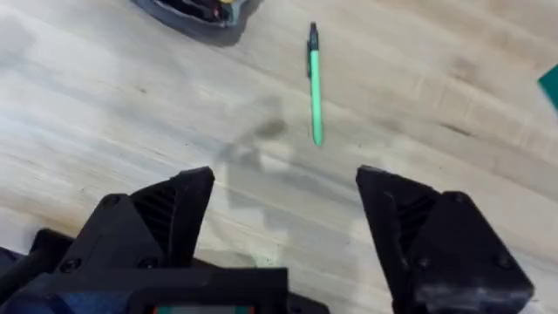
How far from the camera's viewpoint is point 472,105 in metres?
0.404

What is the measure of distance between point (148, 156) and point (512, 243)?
48.4 cm

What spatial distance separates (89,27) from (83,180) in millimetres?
179

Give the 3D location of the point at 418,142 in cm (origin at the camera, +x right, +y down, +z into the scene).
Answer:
(17.2, -1.2, 40.3)

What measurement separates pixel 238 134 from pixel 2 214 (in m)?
0.294

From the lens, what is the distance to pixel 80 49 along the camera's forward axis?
36.6 centimetres

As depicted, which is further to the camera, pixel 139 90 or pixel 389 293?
pixel 389 293

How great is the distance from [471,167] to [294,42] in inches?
10.88

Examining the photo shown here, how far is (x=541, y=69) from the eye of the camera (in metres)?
0.406

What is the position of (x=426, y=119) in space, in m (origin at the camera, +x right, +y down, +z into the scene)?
(0.181, -0.041, 0.401)

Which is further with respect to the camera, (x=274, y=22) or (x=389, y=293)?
(x=389, y=293)

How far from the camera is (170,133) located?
38.1cm

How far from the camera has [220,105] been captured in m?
0.382

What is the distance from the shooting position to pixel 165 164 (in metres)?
0.384

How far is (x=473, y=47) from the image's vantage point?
398mm

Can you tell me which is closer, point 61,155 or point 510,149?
point 61,155

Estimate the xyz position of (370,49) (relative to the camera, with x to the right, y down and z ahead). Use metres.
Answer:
(0.108, -0.126, 0.389)

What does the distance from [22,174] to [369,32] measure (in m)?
0.445

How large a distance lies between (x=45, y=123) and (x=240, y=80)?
23.1 cm

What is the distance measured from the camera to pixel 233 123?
38.5cm

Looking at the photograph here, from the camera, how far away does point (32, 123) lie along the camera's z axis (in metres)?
0.369
